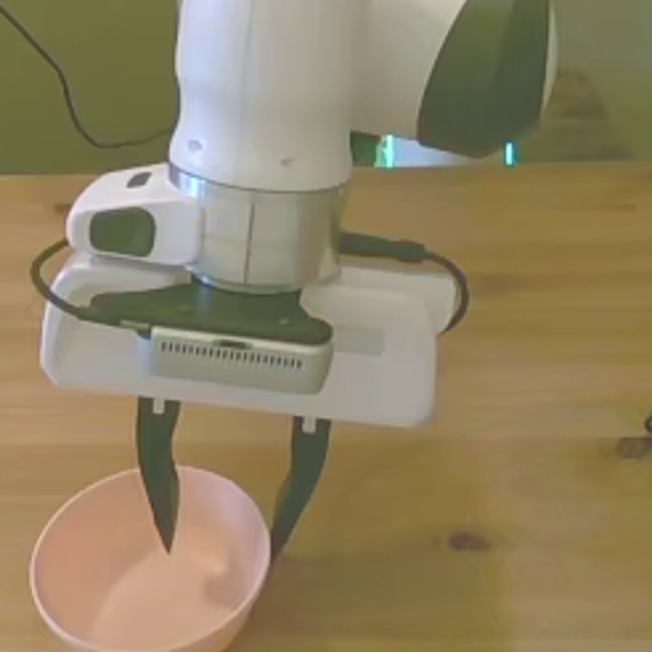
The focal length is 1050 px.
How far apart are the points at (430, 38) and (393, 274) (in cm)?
11.5
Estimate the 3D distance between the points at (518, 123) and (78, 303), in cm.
23.5
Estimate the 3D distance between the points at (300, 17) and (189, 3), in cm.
5.2
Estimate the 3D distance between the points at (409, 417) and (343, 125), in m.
0.152
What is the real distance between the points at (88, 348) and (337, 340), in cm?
12.4
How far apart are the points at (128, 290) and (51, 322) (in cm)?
4.1
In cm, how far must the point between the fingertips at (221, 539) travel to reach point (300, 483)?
6.4
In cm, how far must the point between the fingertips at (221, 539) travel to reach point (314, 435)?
9.0
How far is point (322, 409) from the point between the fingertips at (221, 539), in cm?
10.9
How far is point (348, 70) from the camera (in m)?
0.460
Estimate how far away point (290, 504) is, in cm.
55.4
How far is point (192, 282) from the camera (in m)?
0.507
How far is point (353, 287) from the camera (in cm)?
50.3
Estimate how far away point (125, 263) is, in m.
0.496
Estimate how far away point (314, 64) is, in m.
0.447
